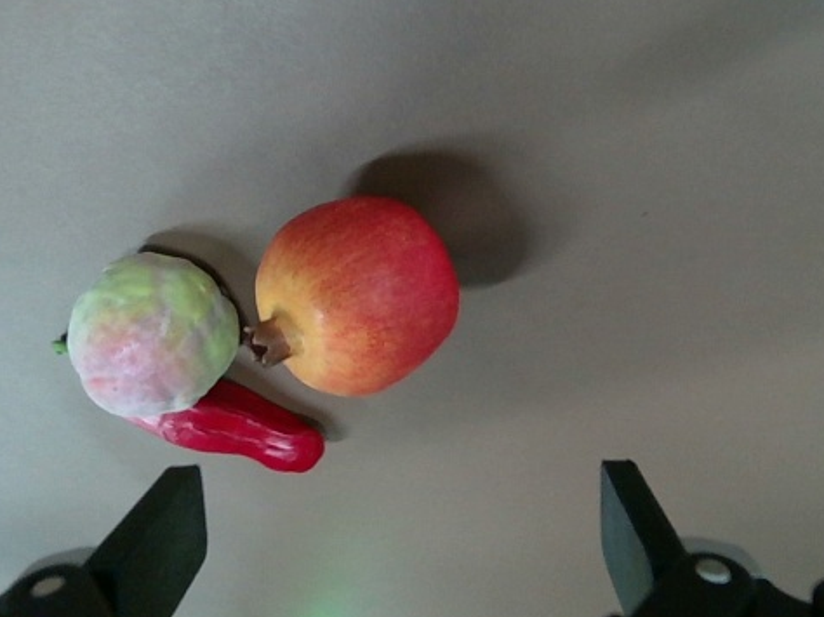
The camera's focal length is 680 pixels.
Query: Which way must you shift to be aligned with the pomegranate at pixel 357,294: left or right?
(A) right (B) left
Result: B
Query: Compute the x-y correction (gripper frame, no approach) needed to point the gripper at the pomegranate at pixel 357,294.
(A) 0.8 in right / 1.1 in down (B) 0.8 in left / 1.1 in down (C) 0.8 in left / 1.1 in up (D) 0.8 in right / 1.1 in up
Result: C
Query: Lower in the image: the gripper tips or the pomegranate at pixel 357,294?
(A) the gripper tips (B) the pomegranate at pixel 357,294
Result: A
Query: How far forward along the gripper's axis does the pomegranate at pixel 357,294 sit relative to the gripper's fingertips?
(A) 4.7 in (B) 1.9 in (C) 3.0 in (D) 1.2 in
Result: C
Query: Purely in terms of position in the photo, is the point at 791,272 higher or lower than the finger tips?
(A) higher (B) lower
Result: A
